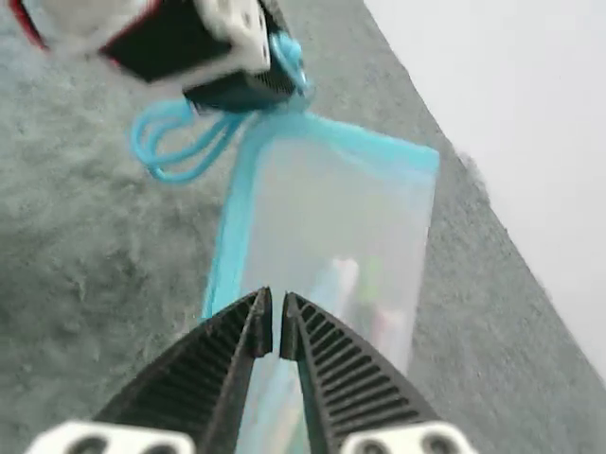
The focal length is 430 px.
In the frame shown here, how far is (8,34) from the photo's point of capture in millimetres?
271

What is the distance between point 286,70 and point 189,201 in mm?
149

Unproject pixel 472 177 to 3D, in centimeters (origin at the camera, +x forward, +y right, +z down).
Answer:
(48.8, 18.2, -5.7)

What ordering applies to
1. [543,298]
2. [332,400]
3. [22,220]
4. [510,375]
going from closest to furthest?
[332,400], [22,220], [510,375], [543,298]

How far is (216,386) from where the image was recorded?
91 millimetres

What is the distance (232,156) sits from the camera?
32.5cm

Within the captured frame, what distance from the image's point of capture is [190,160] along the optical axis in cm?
30.2

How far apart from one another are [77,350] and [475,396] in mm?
295

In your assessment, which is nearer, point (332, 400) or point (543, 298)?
point (332, 400)

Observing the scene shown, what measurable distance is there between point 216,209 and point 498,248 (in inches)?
12.29

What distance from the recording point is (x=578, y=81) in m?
0.389

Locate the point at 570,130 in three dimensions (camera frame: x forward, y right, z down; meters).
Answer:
(0.410, 0.247, -0.093)

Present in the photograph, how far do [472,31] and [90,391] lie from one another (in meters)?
0.460

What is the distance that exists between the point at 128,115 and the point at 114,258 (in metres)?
0.104

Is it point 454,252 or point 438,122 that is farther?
point 438,122

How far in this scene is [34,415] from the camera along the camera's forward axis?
0.662ft

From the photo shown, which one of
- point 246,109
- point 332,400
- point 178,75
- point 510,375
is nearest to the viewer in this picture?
point 332,400

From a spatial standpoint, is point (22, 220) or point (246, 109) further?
point (22, 220)

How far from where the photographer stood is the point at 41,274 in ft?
0.745

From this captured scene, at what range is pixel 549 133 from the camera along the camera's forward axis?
1.396ft

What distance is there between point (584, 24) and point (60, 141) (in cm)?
42.5

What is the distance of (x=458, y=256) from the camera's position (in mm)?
419

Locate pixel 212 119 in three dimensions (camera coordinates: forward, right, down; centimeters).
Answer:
(32.8, -7.6, -8.3)
